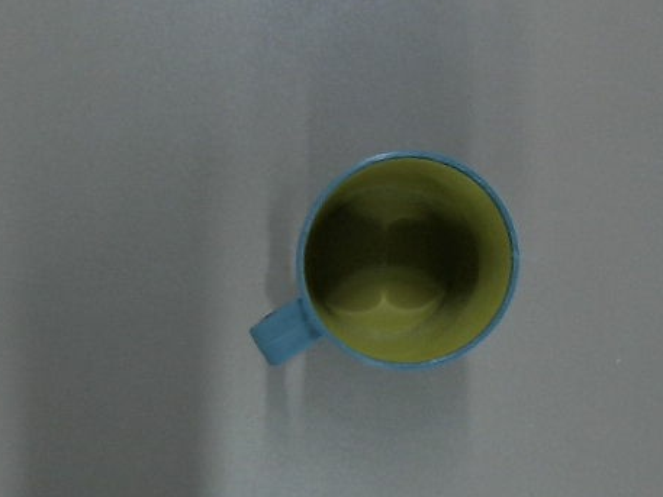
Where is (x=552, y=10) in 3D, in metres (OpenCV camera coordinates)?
(0.116, -0.125, 0.353)

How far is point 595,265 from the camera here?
0.35 m

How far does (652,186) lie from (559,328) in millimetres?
89

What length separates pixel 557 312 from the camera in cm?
34.8

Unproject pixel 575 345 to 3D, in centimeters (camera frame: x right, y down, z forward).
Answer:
(12.6, 5.0, 34.8)

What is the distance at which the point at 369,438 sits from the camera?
13.53 inches

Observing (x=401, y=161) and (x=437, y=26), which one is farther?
(x=437, y=26)

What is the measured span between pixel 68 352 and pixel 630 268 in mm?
292

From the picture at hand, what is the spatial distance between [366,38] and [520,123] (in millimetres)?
92

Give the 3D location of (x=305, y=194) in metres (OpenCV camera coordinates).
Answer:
(-0.014, -0.028, 0.347)

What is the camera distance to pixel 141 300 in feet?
1.12

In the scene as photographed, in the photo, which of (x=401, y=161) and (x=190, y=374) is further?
(x=190, y=374)

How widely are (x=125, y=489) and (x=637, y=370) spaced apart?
27.0cm

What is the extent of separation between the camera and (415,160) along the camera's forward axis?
262mm

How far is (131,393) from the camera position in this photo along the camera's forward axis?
0.34 metres

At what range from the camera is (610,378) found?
1.141ft

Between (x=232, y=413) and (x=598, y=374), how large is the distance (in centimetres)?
19.0

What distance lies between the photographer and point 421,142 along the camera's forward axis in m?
0.35

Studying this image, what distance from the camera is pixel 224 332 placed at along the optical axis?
34.3cm

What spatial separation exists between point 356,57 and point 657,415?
0.798 feet
